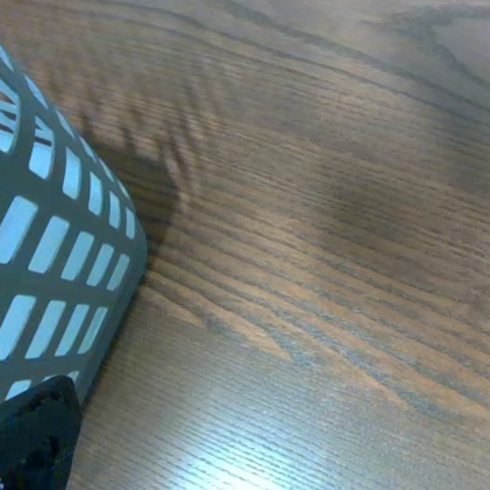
| the large grey plastic basket @ [0, 256] left-right offset from the jaws (mm; use signs: + is left) | 101 |
| remaining gripper advance to the large grey plastic basket @ [0, 256] (mm) | 65 |
